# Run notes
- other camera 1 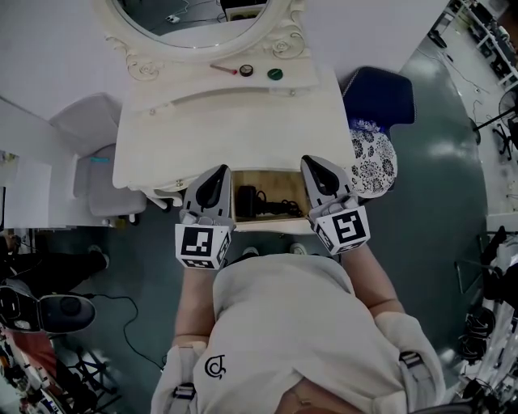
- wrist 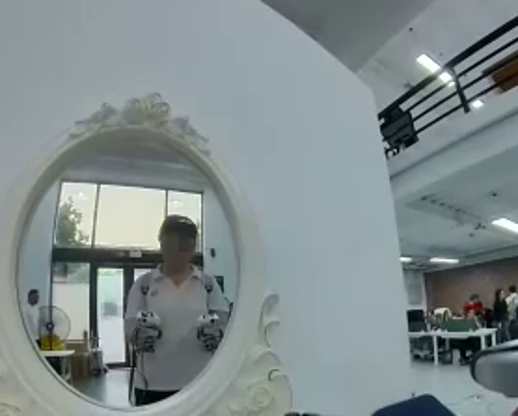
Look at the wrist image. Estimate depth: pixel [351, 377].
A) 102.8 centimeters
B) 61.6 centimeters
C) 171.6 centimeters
B)
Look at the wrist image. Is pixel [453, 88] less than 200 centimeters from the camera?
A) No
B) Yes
A)
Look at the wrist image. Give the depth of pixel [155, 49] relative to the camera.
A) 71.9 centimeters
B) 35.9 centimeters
A)
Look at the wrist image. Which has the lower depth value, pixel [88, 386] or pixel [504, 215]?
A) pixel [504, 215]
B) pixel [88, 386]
B)
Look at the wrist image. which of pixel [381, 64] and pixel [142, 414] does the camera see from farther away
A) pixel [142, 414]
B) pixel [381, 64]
B)
